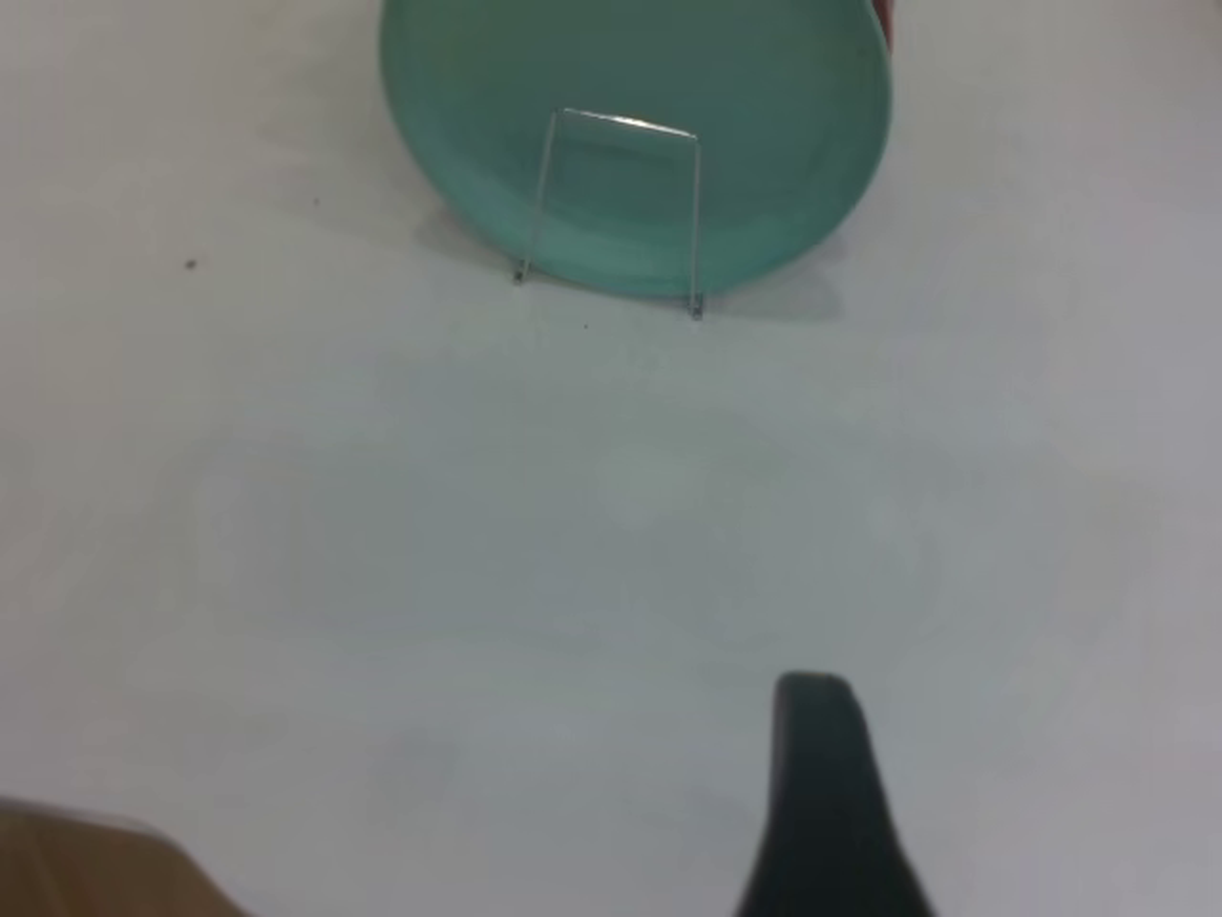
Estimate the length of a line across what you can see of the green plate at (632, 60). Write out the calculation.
Actual span ≈ 20.3 cm
Edge pixels: (415, 158), (881, 158)
Span in pixels = 881 − 415 = 466 px
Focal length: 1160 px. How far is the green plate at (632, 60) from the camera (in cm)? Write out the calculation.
Distance = focal length × actual span ÷ span in pixels = 1160 × 20.3 ÷ 466 = 50.5 cm
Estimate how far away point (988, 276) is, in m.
0.563
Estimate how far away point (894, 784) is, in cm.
43.4
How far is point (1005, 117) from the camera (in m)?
0.619
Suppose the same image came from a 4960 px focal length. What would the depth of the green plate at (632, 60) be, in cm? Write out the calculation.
Distance = focal length × actual span ÷ span in pixels = 4960 × 20.3 ÷ 466 = 216.1 cm
